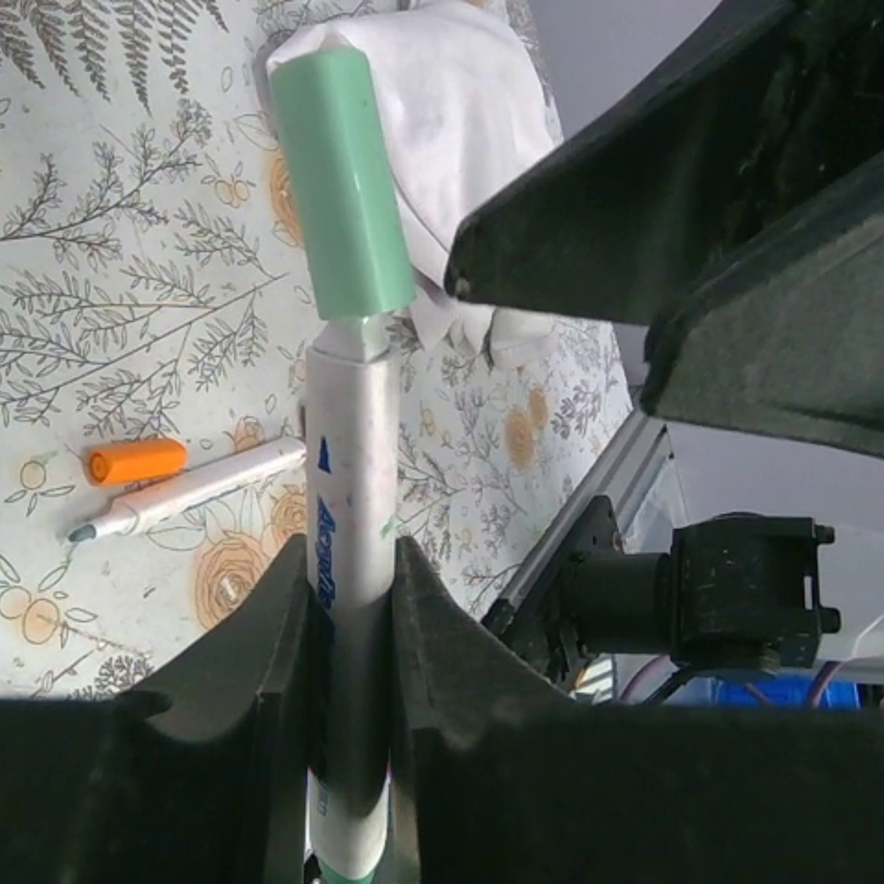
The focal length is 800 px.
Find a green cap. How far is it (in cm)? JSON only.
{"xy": [321, 83], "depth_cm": 8.8}
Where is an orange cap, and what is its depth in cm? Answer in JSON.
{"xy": [131, 461], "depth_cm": 24.8}
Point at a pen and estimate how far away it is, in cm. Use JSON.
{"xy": [142, 507], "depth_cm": 24.8}
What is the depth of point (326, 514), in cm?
10.4
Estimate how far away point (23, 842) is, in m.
0.031
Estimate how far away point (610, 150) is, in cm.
12.6
